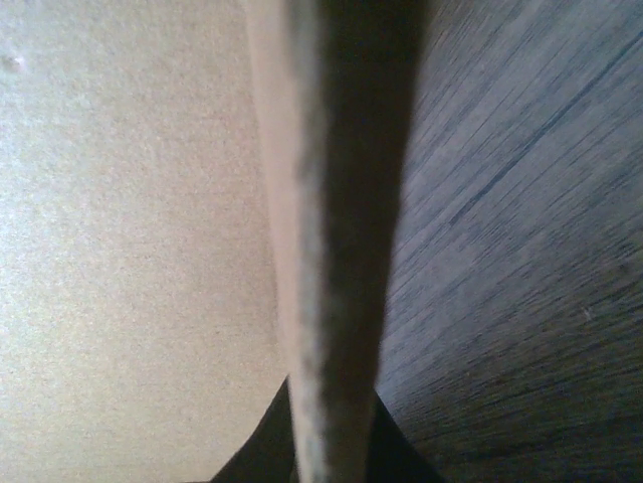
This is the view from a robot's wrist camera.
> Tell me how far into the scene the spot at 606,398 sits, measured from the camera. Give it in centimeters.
Looks like 6.4 centimeters.
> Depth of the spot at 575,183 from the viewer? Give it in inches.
About 2.9 inches from the camera.
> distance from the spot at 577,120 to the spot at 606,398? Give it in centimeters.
About 5.0 centimeters apart.
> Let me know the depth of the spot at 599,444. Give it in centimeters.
Somewhere near 6.4 centimeters.
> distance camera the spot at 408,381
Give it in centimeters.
Depth: 11.2 centimeters.
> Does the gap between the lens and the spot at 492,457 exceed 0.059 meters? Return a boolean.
True
